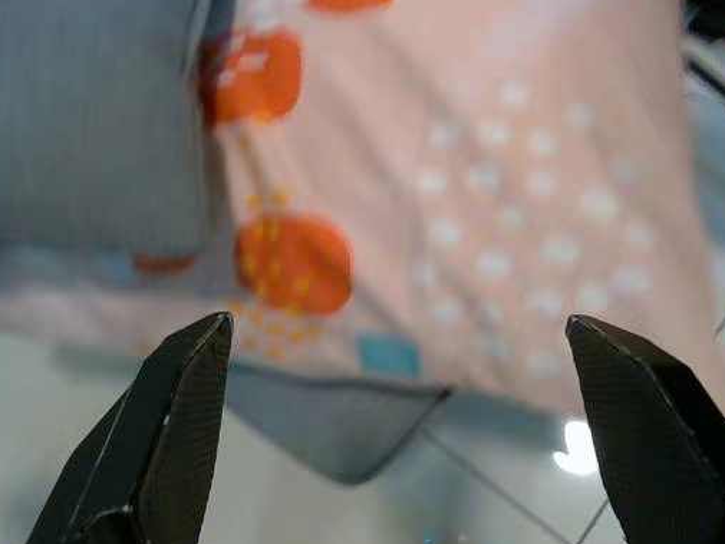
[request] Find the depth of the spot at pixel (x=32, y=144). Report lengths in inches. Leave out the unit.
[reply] 9.3
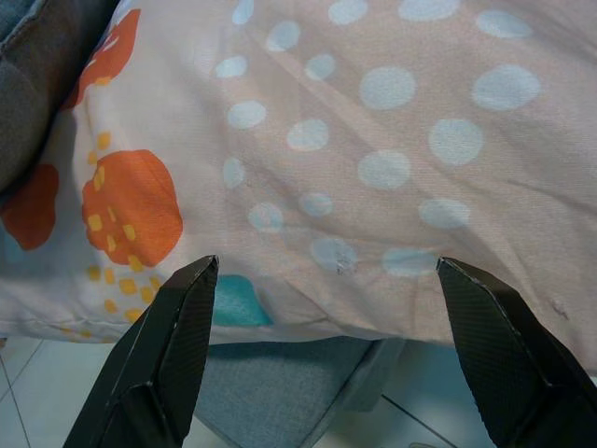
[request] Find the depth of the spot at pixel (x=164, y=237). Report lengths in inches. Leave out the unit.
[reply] 7.2
